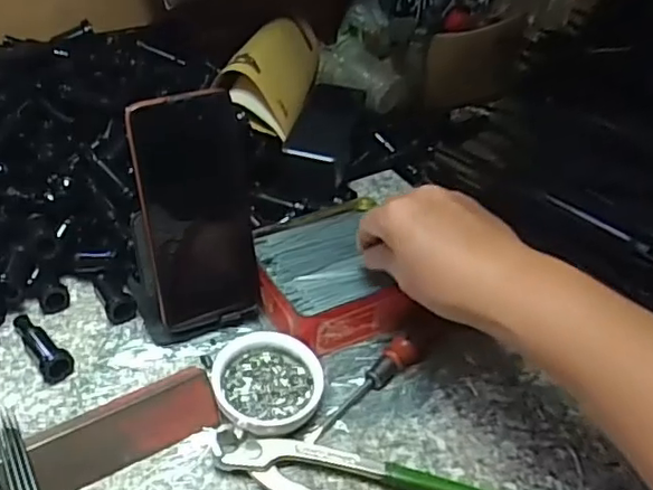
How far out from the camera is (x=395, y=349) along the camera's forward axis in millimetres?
484

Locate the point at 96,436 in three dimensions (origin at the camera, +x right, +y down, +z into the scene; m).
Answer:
(-0.148, 0.123, 0.402)

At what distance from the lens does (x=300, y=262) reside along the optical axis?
0.510 m

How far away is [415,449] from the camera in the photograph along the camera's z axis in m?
0.445

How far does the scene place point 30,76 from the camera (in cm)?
55.7

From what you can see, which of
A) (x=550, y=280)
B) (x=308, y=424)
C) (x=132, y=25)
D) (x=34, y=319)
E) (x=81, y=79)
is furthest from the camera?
(x=132, y=25)

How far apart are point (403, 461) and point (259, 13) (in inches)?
20.46

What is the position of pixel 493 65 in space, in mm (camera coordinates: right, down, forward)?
(194, -218, 817)

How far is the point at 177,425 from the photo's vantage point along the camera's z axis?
0.428m

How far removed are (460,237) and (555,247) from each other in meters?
0.293

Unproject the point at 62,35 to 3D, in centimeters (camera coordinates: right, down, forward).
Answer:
(-27.9, -22.3, 63.0)

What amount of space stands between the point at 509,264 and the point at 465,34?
47.9 centimetres

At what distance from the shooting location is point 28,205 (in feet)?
1.638

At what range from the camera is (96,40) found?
63.9cm

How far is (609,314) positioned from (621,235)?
0.279 m

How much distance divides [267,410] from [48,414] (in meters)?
0.152

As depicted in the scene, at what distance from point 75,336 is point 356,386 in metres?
0.214

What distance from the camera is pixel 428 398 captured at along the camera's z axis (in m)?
0.476

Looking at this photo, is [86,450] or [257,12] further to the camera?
[257,12]

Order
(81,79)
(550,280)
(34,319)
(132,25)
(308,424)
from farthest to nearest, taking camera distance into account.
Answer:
1. (132,25)
2. (81,79)
3. (34,319)
4. (308,424)
5. (550,280)

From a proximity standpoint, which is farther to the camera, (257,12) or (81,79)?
(257,12)

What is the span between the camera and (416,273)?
1.328ft
